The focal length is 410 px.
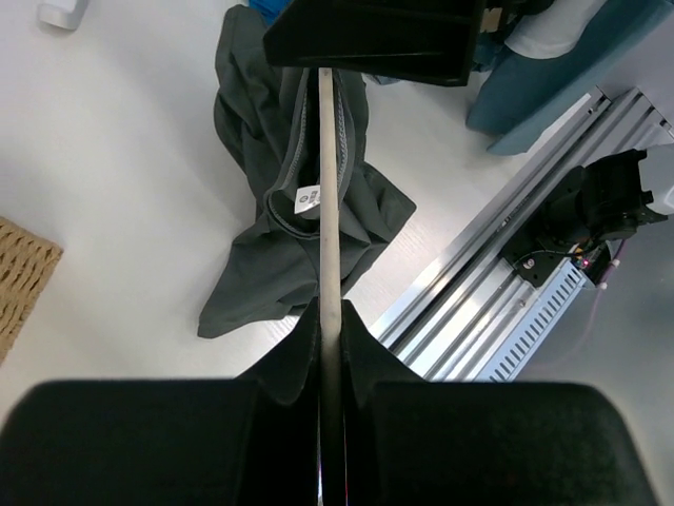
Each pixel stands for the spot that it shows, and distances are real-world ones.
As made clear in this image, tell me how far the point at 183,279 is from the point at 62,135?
0.658 feet

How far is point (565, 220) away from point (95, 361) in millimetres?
554

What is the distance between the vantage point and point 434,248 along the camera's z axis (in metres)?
0.514

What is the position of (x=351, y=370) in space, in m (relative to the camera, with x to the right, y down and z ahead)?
(0.003, 0.023, 0.083)

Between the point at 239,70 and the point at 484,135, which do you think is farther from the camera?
the point at 484,135

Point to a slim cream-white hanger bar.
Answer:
[328, 190]

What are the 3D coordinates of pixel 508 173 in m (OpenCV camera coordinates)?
(0.236, -0.116, 0.568)

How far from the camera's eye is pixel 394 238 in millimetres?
503

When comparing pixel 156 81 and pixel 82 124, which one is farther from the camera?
pixel 156 81

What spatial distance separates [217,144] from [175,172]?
0.057m

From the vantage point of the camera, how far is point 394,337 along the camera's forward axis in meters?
0.477

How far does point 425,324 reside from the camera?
0.489 metres

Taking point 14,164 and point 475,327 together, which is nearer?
point 14,164

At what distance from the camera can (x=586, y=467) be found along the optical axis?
30 mm

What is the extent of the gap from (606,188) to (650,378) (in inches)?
11.65

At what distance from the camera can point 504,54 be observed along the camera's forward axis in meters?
0.511

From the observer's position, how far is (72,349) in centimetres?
39.1

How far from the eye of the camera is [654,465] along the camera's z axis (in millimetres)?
525
